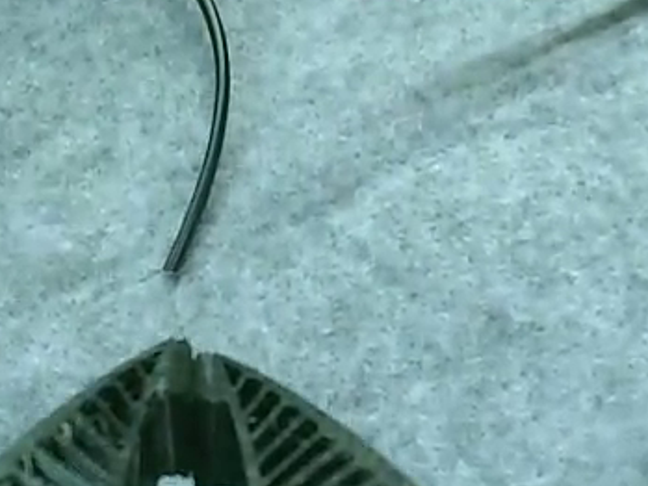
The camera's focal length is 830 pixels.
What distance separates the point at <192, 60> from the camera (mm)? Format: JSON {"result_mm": 211}
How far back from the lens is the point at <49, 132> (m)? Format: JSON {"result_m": 0.207}
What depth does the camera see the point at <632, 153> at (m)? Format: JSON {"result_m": 0.183}
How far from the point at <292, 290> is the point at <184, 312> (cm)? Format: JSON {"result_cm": 2.4}
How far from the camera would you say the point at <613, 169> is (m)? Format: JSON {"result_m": 0.181}
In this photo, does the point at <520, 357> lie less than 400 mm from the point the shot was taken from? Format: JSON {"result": true}
